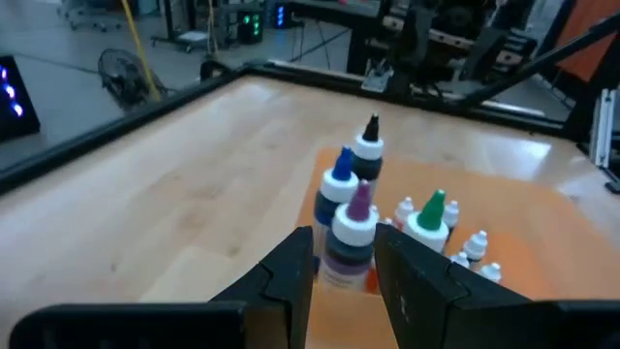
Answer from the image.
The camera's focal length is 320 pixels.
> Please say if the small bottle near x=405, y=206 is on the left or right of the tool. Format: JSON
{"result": "right"}
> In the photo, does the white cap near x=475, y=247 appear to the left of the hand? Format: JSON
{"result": false}
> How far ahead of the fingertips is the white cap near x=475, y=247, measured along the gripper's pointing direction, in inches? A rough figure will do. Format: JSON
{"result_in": 5}
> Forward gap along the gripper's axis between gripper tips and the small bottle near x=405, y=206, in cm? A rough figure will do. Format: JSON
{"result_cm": 19}
